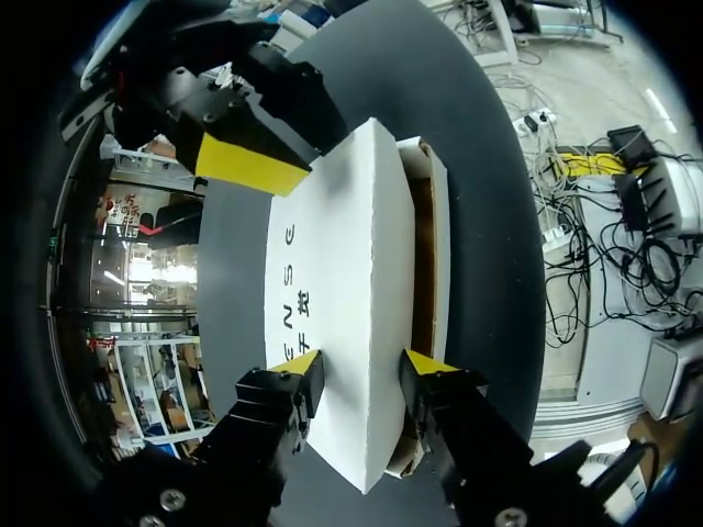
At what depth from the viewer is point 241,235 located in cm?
33.9

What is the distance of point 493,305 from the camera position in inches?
4.80

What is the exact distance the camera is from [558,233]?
0.590m

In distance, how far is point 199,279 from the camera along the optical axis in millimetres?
524

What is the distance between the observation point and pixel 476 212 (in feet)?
0.429

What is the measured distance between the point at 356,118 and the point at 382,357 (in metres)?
0.219

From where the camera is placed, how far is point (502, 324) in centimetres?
11.8

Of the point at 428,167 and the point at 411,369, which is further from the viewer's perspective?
the point at 428,167

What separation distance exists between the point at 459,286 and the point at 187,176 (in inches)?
133.13

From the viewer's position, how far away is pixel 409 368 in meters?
0.100

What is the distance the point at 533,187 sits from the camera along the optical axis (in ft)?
2.141

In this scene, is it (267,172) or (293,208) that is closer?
(267,172)

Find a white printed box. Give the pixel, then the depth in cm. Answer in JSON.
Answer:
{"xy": [342, 253], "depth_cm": 10.9}

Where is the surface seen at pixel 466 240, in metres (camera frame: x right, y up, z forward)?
(0.066, 0.019, 0.135)

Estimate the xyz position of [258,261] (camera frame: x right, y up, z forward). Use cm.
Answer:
(-14.0, 1.3, 29.3)

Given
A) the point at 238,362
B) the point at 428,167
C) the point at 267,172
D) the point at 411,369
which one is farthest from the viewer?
the point at 238,362

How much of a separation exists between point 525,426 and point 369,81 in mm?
338
